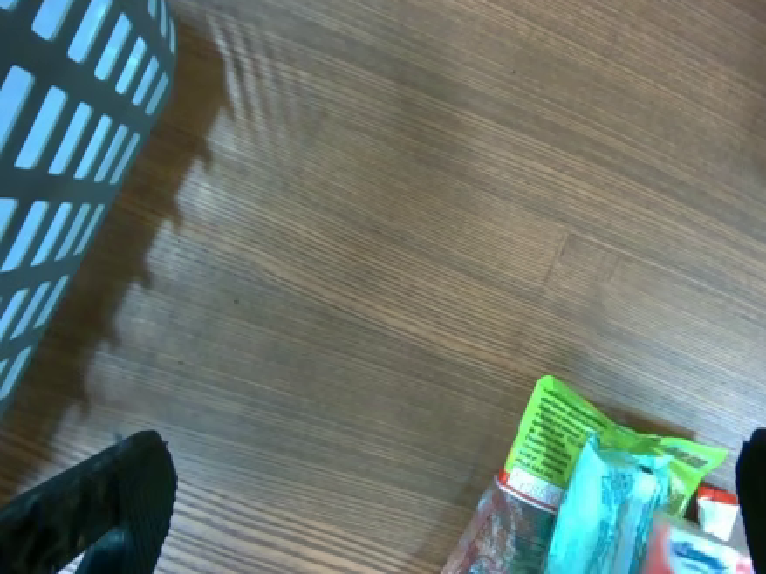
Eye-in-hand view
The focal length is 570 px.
### If a conveyor moved the green packet seen at <559, 423> sideways until it reached the gripper, would it carry the green packet seen at <559, 423> left or right in the camera image?
Left

### Suppose a sheet of paper hides the photo's right half. Would most of the green packet seen at <559, 423> be hidden?
Yes

